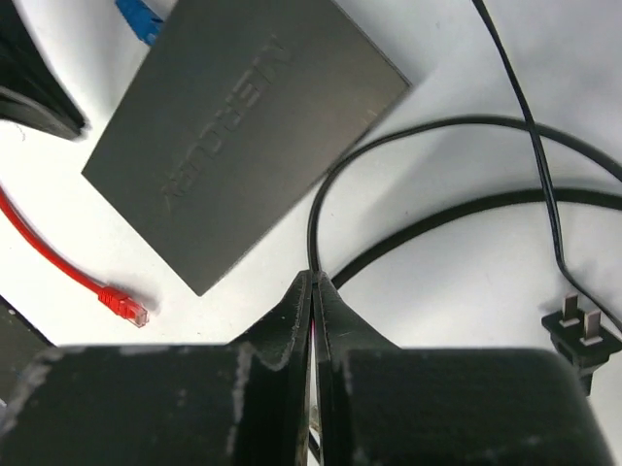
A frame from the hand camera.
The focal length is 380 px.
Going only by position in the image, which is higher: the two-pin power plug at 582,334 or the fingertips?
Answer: the fingertips
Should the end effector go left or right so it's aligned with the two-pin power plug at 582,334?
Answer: right
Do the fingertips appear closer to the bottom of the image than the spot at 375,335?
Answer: no
